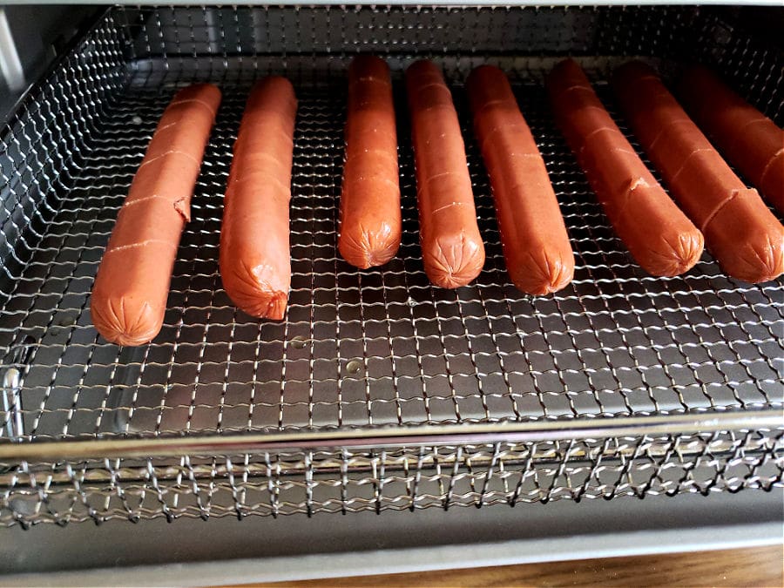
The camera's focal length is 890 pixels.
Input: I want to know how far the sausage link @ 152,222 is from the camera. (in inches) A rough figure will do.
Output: The sausage link @ 152,222 sits about 14 in away.
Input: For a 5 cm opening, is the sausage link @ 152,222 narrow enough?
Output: Yep
